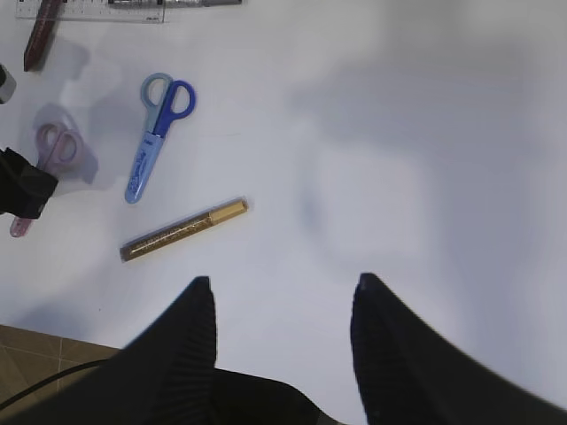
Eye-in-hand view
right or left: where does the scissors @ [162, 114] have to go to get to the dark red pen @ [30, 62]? Left
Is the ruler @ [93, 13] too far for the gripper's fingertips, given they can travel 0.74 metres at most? No
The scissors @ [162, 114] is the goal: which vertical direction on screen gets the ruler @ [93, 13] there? Down
